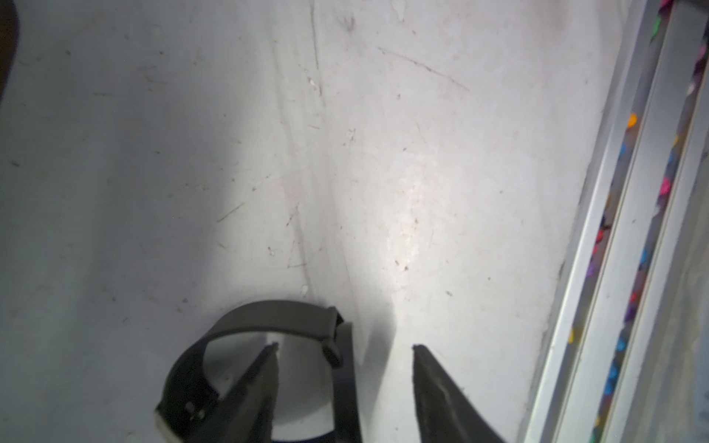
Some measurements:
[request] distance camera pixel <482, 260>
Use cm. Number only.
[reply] 11.6
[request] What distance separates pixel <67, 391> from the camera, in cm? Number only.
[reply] 9.7
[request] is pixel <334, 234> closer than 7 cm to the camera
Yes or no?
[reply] No.
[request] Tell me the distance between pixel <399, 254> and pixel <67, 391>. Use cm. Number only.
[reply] 14.1
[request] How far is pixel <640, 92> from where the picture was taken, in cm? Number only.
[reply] 12.6
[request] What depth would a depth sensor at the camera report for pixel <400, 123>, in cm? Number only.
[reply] 10.8
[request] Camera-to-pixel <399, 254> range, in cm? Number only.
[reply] 11.0
